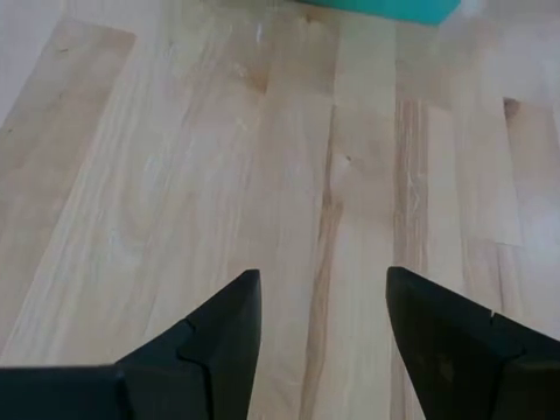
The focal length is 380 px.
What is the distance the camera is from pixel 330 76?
0.901ft

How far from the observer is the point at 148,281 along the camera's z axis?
0.194 meters

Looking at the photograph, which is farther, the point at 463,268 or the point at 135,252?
the point at 463,268

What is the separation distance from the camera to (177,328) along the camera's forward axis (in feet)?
0.231

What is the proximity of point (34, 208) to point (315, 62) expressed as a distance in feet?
0.669

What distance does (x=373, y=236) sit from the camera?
229mm

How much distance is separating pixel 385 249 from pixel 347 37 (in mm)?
172

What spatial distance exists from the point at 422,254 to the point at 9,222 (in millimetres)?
229

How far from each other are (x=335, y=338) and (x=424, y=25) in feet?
0.892

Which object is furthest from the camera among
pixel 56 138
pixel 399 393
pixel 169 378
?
pixel 56 138

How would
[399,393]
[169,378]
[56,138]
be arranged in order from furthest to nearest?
1. [56,138]
2. [399,393]
3. [169,378]

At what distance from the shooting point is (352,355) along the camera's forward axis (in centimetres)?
19.8

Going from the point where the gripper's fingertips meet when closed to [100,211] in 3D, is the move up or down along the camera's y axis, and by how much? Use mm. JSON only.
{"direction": "up", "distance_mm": 19}

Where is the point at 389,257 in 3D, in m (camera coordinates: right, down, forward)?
(0.065, 0.028, 0.225)

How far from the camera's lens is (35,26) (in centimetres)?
24.3

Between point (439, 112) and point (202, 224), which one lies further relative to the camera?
point (439, 112)

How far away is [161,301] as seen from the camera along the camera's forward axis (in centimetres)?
19.1

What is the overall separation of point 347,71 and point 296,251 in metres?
0.147

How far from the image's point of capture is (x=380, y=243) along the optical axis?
22.7 centimetres

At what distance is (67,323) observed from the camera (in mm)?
179

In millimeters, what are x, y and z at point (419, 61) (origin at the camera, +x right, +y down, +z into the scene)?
(111, -119, 299)

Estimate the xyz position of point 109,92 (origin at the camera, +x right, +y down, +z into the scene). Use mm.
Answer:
(-105, -72, 234)

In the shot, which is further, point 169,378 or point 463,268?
point 463,268

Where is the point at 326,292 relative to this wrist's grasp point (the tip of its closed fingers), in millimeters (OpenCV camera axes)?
(14, 25, 100)

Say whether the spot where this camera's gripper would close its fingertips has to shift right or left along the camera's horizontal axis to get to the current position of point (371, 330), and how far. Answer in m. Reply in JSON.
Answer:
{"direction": "right", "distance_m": 0.038}

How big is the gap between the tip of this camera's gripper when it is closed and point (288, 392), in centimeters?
10.3

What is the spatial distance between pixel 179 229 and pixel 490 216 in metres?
0.202
